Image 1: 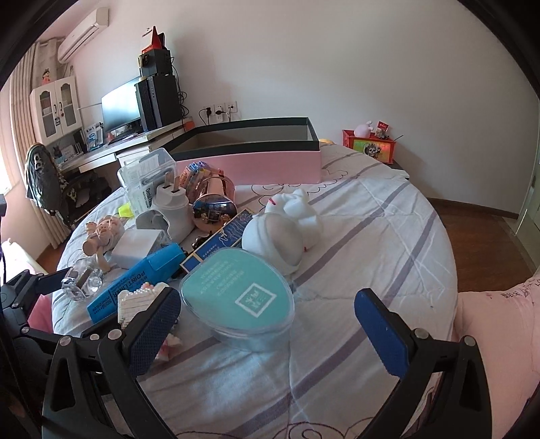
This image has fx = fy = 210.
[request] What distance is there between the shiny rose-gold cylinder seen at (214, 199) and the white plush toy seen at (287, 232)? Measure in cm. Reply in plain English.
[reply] About 8.8 cm.
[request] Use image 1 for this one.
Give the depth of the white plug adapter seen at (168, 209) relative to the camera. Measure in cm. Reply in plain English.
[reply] The camera is 18.6 cm from the white plug adapter seen at (168, 209).
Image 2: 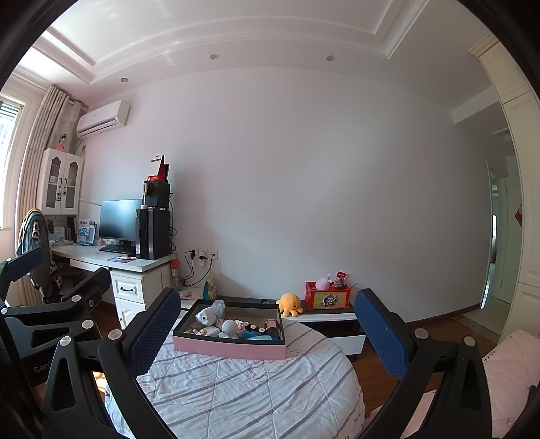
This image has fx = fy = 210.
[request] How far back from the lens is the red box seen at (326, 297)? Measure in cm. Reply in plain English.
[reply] It's about 145.6 cm away.
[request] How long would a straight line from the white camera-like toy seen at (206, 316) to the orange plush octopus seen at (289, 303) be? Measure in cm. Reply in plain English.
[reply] Estimated: 94.3 cm.
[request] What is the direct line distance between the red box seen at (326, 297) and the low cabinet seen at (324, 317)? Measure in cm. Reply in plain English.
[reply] About 18.0 cm apart.
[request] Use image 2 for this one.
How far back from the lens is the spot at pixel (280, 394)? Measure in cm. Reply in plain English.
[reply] Maybe 31.5 cm.
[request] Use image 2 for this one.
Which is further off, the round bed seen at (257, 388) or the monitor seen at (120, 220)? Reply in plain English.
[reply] The monitor is further away.
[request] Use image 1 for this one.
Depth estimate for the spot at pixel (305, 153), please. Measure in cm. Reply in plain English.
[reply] Somewhere near 24.8 cm.
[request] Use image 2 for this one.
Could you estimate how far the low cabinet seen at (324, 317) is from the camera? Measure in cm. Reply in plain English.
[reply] Roughly 131.9 cm.
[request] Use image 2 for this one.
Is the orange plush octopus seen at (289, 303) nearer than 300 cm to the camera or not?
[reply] yes
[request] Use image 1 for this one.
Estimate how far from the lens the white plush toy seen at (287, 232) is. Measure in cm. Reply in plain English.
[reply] Roughly 14.3 cm from the viewpoint.
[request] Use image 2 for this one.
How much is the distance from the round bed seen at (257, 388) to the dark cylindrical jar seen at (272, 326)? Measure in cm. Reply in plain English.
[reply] Best guess: 21.8 cm.
